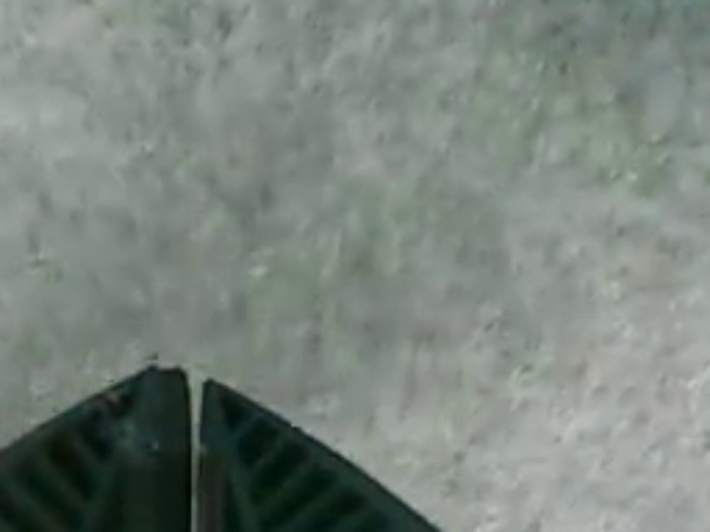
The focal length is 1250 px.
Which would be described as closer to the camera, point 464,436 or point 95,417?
point 95,417

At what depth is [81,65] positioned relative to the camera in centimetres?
20.7

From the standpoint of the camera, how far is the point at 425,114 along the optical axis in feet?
0.703

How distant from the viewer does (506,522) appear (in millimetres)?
251

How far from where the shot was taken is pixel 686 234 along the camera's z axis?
227mm

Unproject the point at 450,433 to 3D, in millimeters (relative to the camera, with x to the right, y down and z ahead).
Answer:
(18, 32, 242)

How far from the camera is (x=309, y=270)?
22.7 cm

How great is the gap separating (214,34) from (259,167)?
0.025 metres

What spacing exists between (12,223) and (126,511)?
11.0cm

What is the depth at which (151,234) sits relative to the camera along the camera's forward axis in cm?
22.2

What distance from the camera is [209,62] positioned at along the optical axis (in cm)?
20.8

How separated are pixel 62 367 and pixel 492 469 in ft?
0.278

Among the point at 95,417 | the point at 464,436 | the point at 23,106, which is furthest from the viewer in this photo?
the point at 464,436

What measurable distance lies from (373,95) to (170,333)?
0.194 feet

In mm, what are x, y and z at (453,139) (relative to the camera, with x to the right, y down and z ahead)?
(17, -22, 217)

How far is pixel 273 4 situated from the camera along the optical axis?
0.204 m

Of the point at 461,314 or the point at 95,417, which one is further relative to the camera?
the point at 461,314

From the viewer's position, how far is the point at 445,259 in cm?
22.7

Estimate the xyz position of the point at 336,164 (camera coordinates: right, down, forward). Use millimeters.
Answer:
(-3, -18, 218)

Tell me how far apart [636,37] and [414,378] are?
74 millimetres

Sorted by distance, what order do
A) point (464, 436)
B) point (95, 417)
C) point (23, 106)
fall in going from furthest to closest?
point (464, 436) > point (23, 106) > point (95, 417)

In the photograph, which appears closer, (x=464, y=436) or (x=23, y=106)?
(x=23, y=106)

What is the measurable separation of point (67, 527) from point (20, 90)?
0.384 feet
